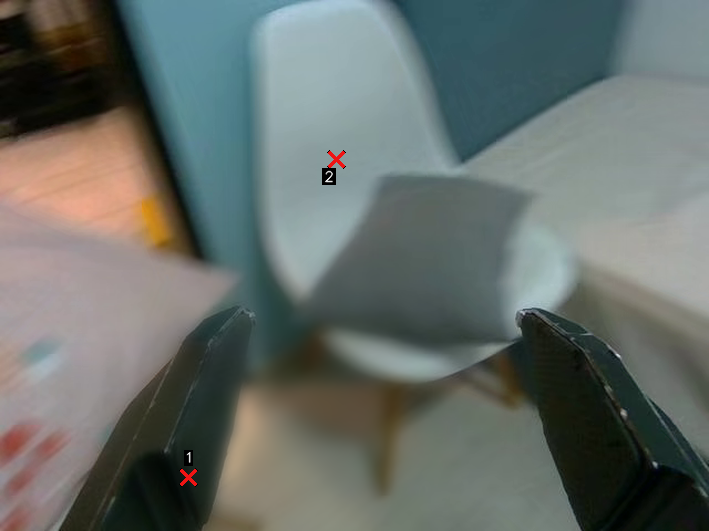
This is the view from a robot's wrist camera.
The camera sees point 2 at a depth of 0.793 m.
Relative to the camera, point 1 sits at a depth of 0.074 m.
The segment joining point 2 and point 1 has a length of 0.752 m.
